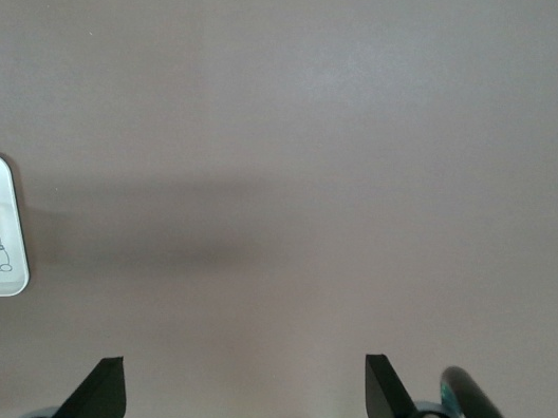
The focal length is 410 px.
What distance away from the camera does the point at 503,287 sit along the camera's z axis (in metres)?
0.615

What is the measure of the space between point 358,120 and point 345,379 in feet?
1.319

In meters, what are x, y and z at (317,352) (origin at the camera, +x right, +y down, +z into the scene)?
(0.060, 0.224, 0.638)

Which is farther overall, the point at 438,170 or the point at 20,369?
the point at 20,369

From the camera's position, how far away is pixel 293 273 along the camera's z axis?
2.005ft

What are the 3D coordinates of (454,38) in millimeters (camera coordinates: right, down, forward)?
(232, -225, 542)

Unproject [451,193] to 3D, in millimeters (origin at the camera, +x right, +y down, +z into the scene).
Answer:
(246, -22, 586)

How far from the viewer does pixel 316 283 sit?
24.18 inches

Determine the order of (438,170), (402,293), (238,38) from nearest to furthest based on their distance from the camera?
(238,38) → (438,170) → (402,293)

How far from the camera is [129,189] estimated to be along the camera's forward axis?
0.585 m

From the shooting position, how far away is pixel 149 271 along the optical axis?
24.06 inches

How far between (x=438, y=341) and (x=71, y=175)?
0.604 meters

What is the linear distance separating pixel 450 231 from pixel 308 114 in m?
0.268

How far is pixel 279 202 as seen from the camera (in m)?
0.589

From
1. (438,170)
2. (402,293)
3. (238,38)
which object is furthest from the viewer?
(402,293)

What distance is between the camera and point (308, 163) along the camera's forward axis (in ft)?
1.893

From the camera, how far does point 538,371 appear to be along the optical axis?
25.36 inches

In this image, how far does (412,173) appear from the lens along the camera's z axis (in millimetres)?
580

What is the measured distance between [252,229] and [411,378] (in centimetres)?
35.1

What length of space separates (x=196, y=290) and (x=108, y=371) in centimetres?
49.4

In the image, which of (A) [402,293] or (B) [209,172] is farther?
(A) [402,293]

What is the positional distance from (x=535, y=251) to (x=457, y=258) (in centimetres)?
11.5

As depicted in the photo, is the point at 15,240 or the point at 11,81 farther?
the point at 15,240
